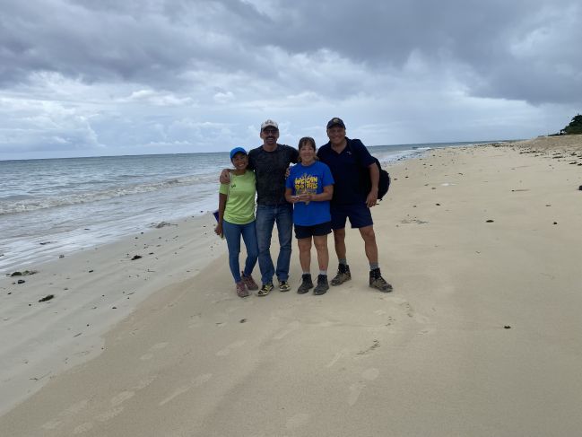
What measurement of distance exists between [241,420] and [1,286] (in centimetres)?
548

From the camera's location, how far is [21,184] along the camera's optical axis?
3054cm

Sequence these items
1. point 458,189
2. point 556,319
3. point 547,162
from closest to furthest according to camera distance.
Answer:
point 556,319, point 458,189, point 547,162

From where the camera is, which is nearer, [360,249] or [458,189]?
[360,249]

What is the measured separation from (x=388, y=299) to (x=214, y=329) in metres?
1.76

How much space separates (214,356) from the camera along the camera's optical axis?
10.9ft

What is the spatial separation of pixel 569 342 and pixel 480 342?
64cm

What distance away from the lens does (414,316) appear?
11.9 feet

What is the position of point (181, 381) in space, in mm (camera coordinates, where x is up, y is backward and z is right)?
(-1216, -3009, -815)

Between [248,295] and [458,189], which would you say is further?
[458,189]

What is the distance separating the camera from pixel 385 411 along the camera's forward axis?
241 cm

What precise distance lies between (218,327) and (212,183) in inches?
893

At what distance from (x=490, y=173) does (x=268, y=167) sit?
13.2m

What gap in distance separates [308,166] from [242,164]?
2.59 ft

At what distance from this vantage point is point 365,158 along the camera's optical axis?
14.8 ft

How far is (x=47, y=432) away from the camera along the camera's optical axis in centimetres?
268

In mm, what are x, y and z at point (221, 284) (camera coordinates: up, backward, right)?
(-880, -5431, -941)

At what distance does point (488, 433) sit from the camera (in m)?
2.18

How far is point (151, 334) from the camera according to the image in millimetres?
4044

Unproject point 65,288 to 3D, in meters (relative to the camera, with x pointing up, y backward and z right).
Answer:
(-1.02, -5.88, -3.28)

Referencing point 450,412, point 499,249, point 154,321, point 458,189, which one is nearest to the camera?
point 450,412

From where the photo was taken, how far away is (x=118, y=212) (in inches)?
559

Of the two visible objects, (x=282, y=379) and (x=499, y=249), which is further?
(x=499, y=249)
